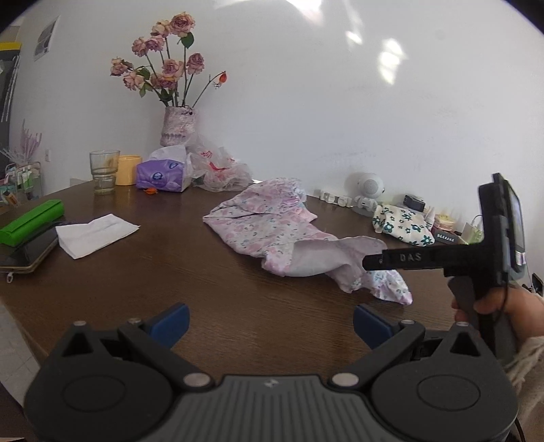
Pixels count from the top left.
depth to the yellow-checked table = not visible
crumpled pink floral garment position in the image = column 269, row 221
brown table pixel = column 170, row 272
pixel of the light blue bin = no light blue bin in view
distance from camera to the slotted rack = not found
